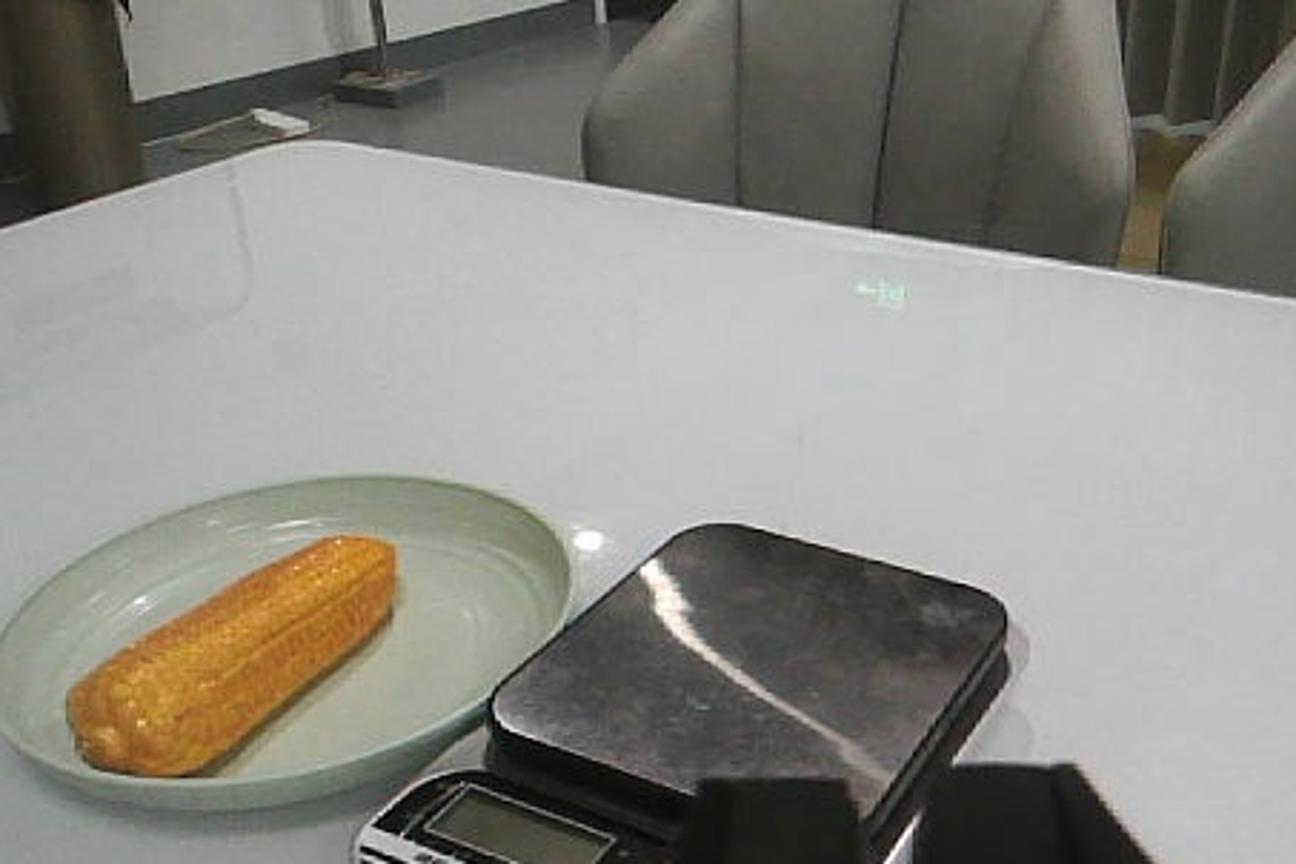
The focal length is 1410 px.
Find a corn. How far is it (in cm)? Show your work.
Position in the image: (210, 676)
Opposite edges: (86, 756), (397, 562)
Apparent size = sqrt((397 - 86)**2 + (756 - 562)**2) = 367 px
Real size ~ 12.5 cm
Distance = focal length * real size / apparent size = 1410 * 12.5 / 367 = 48.0 cm
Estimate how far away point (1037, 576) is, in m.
0.582
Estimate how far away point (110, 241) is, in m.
0.945
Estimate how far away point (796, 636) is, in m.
0.477
